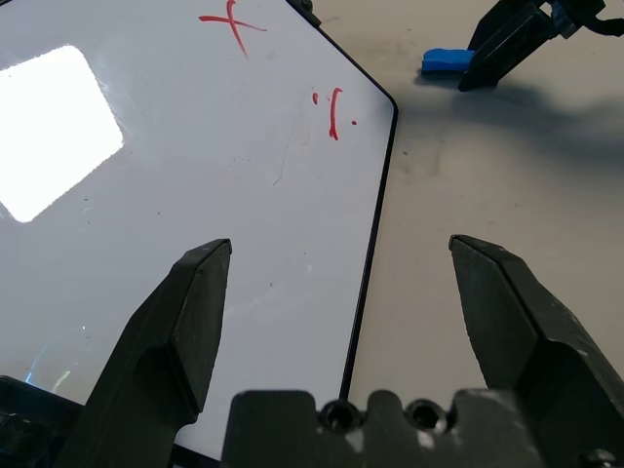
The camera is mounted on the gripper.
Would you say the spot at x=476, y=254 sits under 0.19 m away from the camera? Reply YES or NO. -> YES.
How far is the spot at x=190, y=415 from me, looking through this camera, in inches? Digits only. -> 3.5
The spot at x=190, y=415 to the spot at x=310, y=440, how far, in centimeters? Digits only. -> 4.3
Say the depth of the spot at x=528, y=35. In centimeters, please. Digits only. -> 29.2
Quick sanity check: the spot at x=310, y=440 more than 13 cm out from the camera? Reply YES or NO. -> NO.
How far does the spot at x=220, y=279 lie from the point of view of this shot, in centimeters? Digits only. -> 11.3
